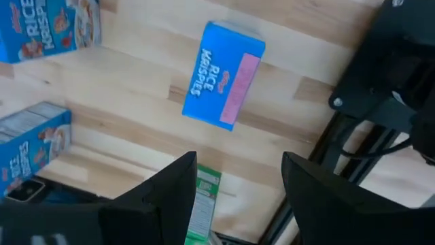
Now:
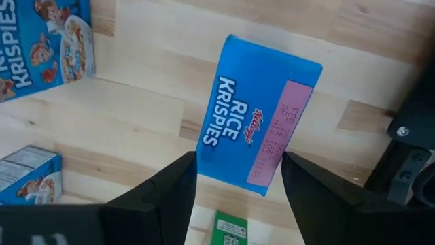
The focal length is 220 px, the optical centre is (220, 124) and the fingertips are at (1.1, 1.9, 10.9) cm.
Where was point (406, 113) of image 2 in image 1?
[341, 88]
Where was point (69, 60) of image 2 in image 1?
[81, 30]
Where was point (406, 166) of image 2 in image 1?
[340, 130]
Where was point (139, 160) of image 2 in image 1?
[136, 118]
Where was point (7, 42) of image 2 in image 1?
[39, 14]
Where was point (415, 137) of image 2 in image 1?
[348, 108]
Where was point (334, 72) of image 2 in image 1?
[290, 52]
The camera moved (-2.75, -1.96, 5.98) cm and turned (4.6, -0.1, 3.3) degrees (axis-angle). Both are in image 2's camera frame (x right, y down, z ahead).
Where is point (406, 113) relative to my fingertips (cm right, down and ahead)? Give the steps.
Match in image 1: (341, 88)
Lens distortion: small
Corrected for the turn = (341, 88) rotated by (-4.6, 0.1, -3.3) degrees = (338, 99)
Disparity in x = 338 − 406 = -68 px
Pixels from centre = 338 − 220 = 118 px
Depth = (focal length × move right − pixels from centre × move ahead) ÷ disparity = (220 × (-2.75) − 118 × 5.98) ÷ (-68) = (-605 − 705.64) ÷ (-68) = -1310.64 ÷ (-68) = 19.3 cm
Right of the camera ≈ 16.6 cm
Down from the camera ≈ -0.9 cm
Offset = (right, down, depth) − fingertips = (16.6, -0.9, 19.3) − (1.1, 1.9, 10.9) = (15.5, -2.8, 8.4) cm
Between the fingers? no
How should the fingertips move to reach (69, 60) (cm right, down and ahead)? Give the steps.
Match in image 1: (81, 30)
Lens distortion: small
Corrected for the turn = (81, 30) rotated by (-4.6, 0.1, -3.3) degrees = (81, 58)
Disparity in x = 81 − 69 = 12 px
Pixels from centre = 81 − 220 = -139 px
Depth = (focal length × move right − pixels from centre × move ahead) ÷ disparity = (220 × (-2.75) − (-139) × 5.98) ÷ 12 = (-605 − (-831.22)) ÷ 12 = 226.22 ÷ 12 = 18.9 cm
Right of the camera ≈ -13.2 cm
Down from the camera ≈ -5.6 cm
Offset = (right, down, depth) − fingertips = (-13.2, -5.6, 18.9) − (1.1, 1.9, 10.9) = (-14.3, -7.5, 8.0) cm
Between the fingers? no
